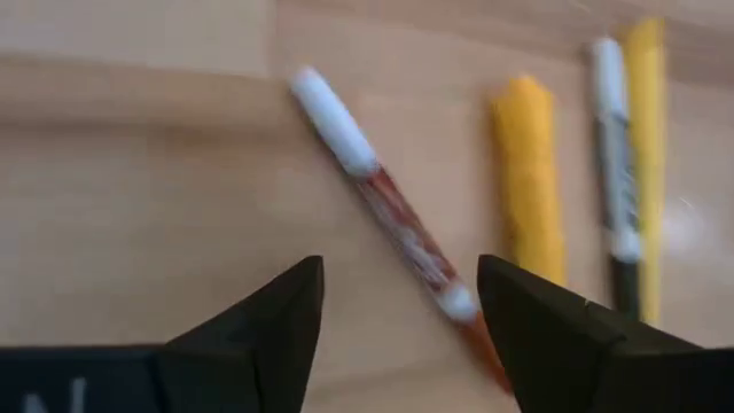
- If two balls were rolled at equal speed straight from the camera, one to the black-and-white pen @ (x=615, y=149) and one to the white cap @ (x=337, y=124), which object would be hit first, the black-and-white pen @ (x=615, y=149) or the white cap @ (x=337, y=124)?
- The white cap
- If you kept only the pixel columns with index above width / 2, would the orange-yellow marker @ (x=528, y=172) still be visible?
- Yes
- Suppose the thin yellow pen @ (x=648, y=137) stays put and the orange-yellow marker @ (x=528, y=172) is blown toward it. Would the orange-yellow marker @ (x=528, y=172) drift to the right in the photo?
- Yes
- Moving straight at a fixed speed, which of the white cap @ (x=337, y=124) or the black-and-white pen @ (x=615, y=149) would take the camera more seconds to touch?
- The black-and-white pen
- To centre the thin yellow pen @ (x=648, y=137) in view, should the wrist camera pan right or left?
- Right
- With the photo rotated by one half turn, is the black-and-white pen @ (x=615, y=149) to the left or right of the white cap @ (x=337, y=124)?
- Left
